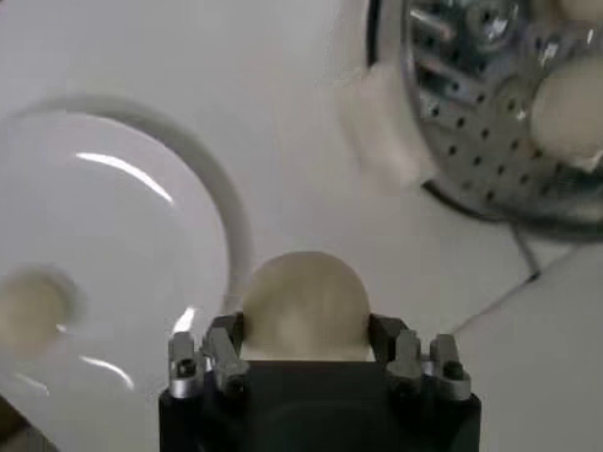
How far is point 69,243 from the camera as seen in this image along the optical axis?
1.467 ft

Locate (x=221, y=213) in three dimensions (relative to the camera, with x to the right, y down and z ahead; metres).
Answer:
(-0.094, -0.015, 0.470)

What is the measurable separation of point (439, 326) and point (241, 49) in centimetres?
43.6

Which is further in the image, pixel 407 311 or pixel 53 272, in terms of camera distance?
pixel 407 311

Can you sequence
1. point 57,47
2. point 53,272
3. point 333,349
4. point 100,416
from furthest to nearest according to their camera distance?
point 100,416
point 53,272
point 57,47
point 333,349

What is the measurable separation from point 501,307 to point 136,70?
1.774ft

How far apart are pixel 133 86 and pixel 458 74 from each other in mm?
320

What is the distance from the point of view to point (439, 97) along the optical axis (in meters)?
0.326

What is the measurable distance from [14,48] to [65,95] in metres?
0.062

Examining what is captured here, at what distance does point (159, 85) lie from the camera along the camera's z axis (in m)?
0.424

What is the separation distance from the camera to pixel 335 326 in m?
0.215

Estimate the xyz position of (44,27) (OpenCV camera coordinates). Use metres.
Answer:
(-0.258, -0.199, 0.392)

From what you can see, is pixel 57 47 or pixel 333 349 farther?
pixel 57 47

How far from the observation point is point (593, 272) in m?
0.564

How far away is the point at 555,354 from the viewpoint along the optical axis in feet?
1.906

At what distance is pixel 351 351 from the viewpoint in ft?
0.715

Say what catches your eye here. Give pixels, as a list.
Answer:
- bun (305, 303)

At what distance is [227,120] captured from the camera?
1.464ft
